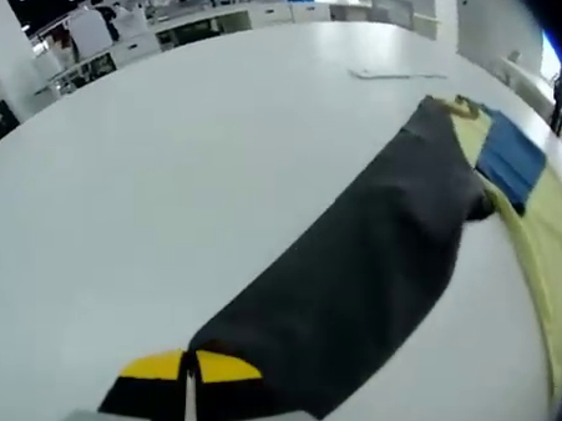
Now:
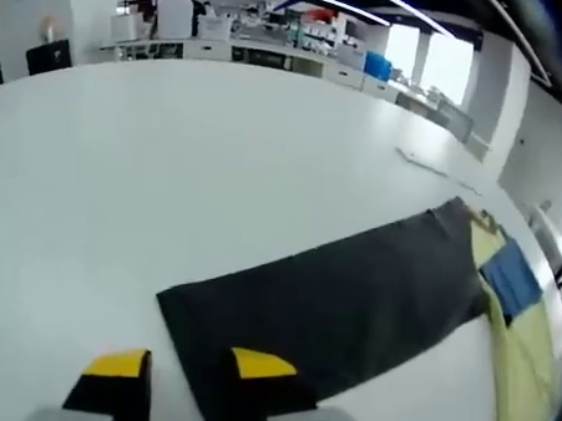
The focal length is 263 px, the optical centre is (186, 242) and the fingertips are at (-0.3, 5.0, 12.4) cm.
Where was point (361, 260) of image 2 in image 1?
[357, 219]
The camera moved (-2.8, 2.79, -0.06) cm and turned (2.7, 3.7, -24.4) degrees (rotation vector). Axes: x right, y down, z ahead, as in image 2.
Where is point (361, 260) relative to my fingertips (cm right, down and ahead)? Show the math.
Match in image 1: (357, 219)
Lens distortion: too large to triangulate
Depth by eye ≈ 17.5 cm
Right of the camera ≈ 13.9 cm
Down from the camera ≈ 1.5 cm
From the fingertips = (right, down, depth) − fingertips = (13.9, 1.5, 17.5) − (-0.3, 5.0, 12.4) = (14.2, -3.5, 5.1) cm
Between the fingers? no
